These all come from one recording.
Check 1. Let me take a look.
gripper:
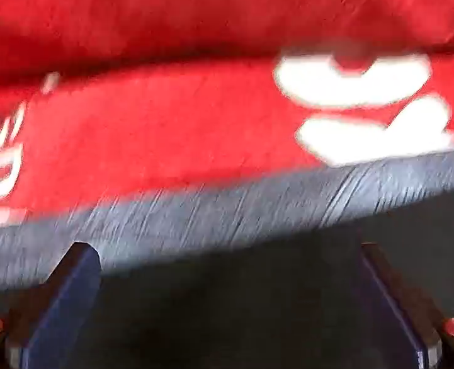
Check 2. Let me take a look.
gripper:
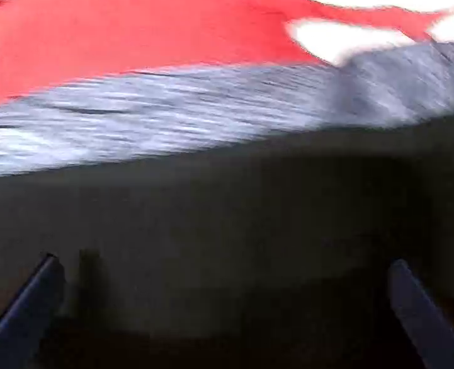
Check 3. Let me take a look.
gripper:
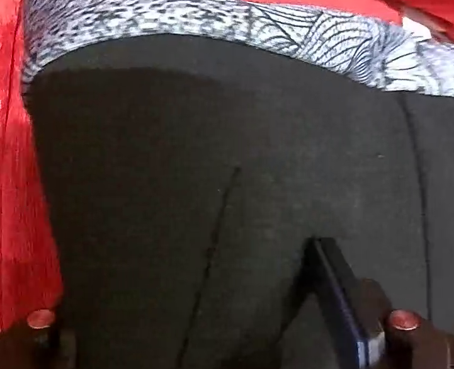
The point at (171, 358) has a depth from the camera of 96 mm.
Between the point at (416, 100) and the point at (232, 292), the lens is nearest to the point at (232, 292).
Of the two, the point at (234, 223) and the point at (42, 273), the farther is the point at (42, 273).
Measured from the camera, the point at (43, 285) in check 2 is 101 mm away.
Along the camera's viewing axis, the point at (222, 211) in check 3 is 111 mm out.
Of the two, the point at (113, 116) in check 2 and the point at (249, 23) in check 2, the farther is the point at (249, 23) in check 2.
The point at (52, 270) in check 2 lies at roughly 107 mm from the camera.
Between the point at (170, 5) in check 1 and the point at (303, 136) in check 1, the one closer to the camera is the point at (170, 5) in check 1.
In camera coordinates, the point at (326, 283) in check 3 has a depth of 104 mm.
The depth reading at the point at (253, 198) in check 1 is 216 mm.
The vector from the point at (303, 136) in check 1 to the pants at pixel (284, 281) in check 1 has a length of 89 mm.
